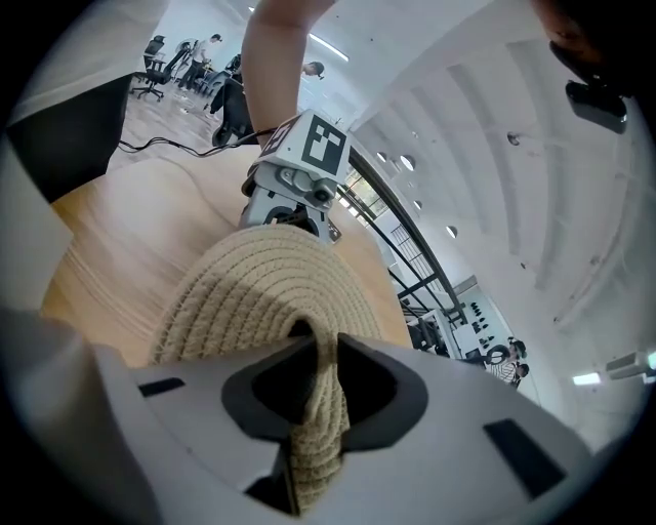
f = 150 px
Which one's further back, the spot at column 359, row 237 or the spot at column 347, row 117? spot at column 347, row 117
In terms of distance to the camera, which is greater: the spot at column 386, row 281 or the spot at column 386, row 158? spot at column 386, row 158
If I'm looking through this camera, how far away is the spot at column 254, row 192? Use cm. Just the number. 14.7
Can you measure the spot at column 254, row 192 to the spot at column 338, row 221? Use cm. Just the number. 49.3
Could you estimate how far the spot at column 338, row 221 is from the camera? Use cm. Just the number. 61.7
